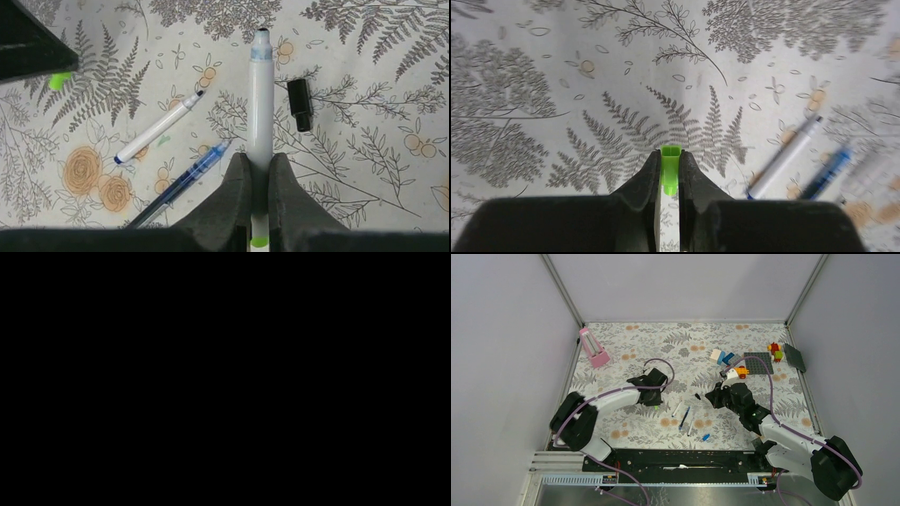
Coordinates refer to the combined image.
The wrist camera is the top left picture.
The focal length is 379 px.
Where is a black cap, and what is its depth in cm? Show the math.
Location: (299, 104)
Opposite edges: (296, 80), (305, 131)
Size in the image = √((305 − 296)² + (131 − 80)²) = 52 px
True size ≈ 3.4 cm
Depth = focal length × true size ÷ size in the image = 379 × 3.4 ÷ 52 = 24.8 cm
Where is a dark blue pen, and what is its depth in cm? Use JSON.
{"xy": [182, 182], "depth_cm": 26.4}
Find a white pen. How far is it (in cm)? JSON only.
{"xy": [261, 98], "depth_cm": 12.8}
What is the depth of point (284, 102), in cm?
26.0
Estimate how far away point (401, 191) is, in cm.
22.2
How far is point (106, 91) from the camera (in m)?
0.317
